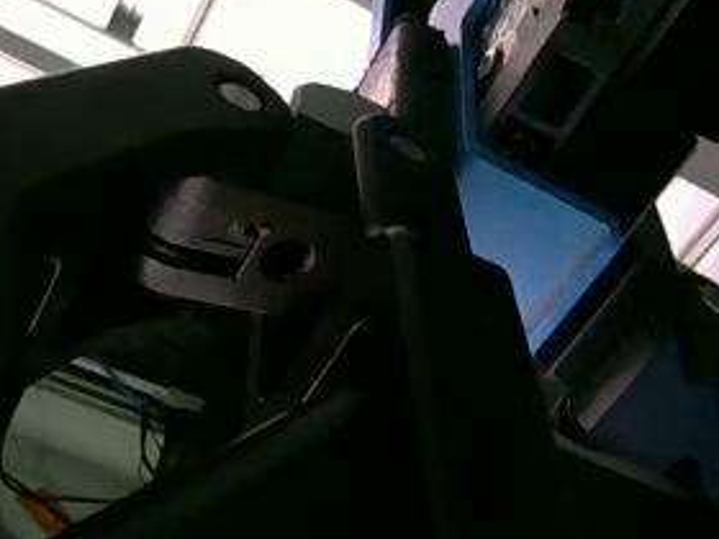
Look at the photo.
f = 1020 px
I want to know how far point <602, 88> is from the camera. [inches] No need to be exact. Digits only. 5
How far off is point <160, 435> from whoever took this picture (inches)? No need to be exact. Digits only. 52
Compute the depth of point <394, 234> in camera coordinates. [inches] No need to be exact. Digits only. 4
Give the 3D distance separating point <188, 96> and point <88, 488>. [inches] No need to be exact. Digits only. 56
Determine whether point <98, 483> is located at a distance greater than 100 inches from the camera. no
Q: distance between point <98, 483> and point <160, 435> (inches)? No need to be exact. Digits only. 7
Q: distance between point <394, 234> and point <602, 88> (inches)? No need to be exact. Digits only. 2
